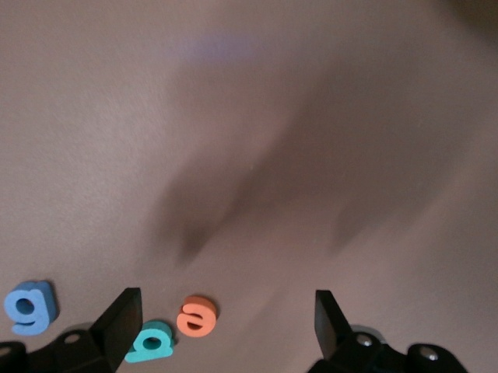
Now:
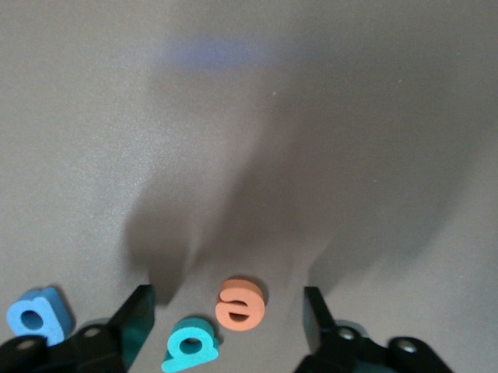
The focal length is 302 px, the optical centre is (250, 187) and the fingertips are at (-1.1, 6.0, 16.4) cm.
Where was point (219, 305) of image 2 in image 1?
[181, 315]
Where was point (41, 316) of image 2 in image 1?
[33, 304]
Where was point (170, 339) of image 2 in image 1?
[136, 336]
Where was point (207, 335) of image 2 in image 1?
[166, 336]
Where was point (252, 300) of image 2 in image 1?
[206, 314]
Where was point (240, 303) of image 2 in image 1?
[197, 316]
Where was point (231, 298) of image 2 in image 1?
[191, 311]
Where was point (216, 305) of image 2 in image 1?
[178, 315]
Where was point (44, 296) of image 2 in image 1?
[39, 288]
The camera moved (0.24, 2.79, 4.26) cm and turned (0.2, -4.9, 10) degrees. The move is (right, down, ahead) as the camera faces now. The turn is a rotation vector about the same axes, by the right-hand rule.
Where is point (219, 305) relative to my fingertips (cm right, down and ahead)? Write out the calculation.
In image 1: (181, 315)
Lens distortion: small
With the camera's turn undone = (181, 315) rotated by (-0.2, 4.9, -10) degrees = (230, 322)
Disparity in y = 322 - 305 = 17 px
Pixels from centre = 322 - 187 = 135 px
Depth = (focal length * move down - pixels from centre * move ahead) / disparity = (302 * 2.79 - 135 * 4.26) / 17 = (842.58 - 575.1) / 17 = 267.48 / 17 = 15.7 cm
Right of the camera = (x - centre x) * depth / focal length = (219 - 250) * 15.7 / 302 = -1.6 cm
Down from the camera = (y - centre y) * depth / focal length = (305 - 187) * 15.7 / 302 = 6.1 cm
From the fingertips = (right, down, depth) - fingertips = (-1.6, 6.1, 15.7) - (-1.1, 6.0, 16.4) = (-0.5, 0.1, -0.7) cm
Would closing now pinch that exact spot? yes
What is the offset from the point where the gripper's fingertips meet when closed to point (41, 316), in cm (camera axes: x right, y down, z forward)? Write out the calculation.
In image 1: (33, 304)
Lens distortion: small
With the camera's turn undone = (33, 304) rotated by (-0.2, 4.9, -10) degrees = (92, 331)
Disparity in x = 92 - 41 = 51 px
Pixels from centre = 92 - 250 = -158 px
Depth = (focal length * move right - pixels from centre * move ahead) / disparity = (302 * 0.24 - (-158) * 4.26) / 51 = (72.48 - (-673.08)) / 51 = 745.56 / 51 = 14.6 cm
Right of the camera = (x - centre x) * depth / focal length = (41 - 250) * 14.6 / 302 = -10.1 cm
Down from the camera = (y - centre y) * depth / focal length = (316 - 187) * 14.6 / 302 = 6.2 cm
From the fingertips = (right, down, depth) - fingertips = (-10.1, 6.2, 14.6) - (-1.1, 6.0, 16.4) = (-9.0, 0.2, -1.8) cm
Would closing now pinch that exact spot? no
